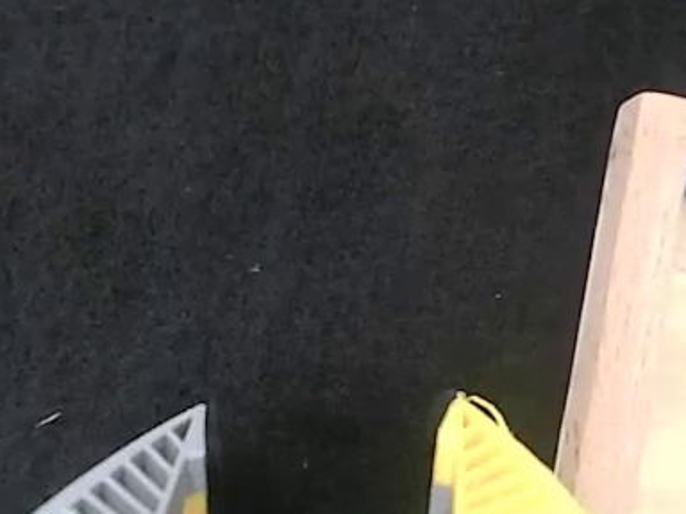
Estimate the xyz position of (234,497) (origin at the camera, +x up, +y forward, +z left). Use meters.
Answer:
(-0.040, 0.133, 0.018)

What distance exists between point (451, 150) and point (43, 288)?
74 mm

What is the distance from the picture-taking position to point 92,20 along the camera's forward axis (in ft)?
0.452

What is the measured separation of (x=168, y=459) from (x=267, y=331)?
0.031 metres

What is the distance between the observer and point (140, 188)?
0.445ft

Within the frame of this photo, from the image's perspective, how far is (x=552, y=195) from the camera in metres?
0.148

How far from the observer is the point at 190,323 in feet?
0.441

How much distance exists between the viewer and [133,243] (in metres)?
0.134

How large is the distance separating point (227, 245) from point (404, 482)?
50mm

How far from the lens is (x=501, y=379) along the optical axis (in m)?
0.143

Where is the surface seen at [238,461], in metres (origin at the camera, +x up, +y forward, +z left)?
(-0.034, 0.133, 0.017)

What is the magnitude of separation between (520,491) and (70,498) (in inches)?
2.31

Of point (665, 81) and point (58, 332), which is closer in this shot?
point (58, 332)

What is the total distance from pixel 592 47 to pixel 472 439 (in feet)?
0.248

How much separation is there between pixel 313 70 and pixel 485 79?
0.100 ft

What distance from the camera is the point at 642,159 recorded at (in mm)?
145

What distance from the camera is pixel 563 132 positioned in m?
0.150

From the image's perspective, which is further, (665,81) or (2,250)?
(665,81)

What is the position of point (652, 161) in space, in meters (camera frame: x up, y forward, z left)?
(0.016, 0.146, -0.052)

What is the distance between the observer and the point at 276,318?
0.450ft
